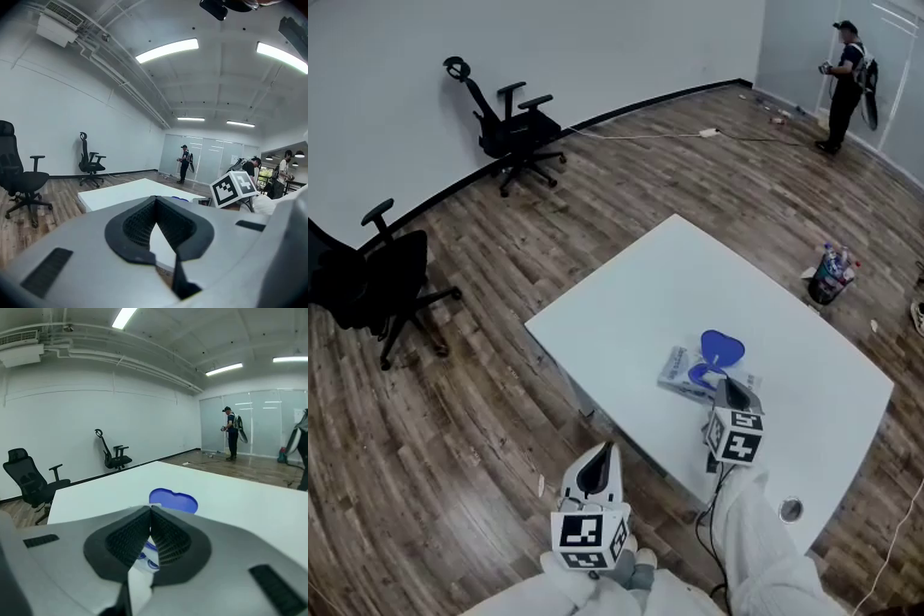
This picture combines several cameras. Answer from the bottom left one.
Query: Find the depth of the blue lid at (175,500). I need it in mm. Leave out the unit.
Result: 216
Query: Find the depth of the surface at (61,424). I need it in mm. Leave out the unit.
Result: 1658
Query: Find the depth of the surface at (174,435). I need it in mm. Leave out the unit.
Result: 3584
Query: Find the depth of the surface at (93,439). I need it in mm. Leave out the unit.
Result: 2119
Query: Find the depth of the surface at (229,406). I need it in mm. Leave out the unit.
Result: 3187
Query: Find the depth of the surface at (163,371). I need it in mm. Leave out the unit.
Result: 2314
